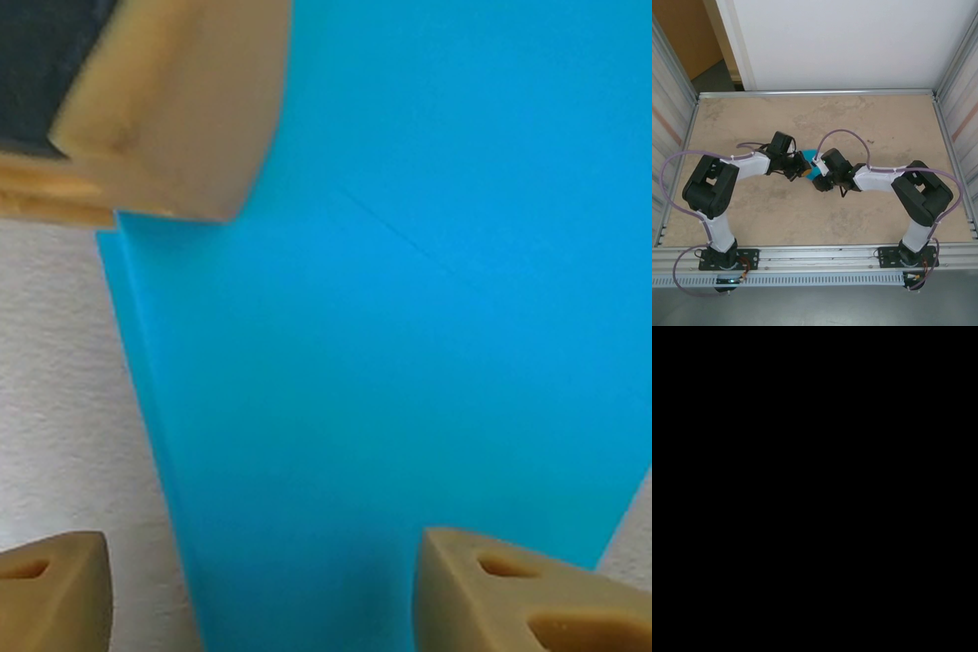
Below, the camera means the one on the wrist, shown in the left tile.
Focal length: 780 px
Query: How far laterally do the gripper fingers have to travel to be aligned with the paper at (502, 210)? Use inches.
Result: right by 1.3 inches
Query: Distance of the paper at (502, 210) from the lens? Use inches.
Result: 4.4 inches
Query: In the gripper's own coordinates, how far up or down is the paper at (502, 210) from its approach axis? Use inches.
Result: up by 1.2 inches
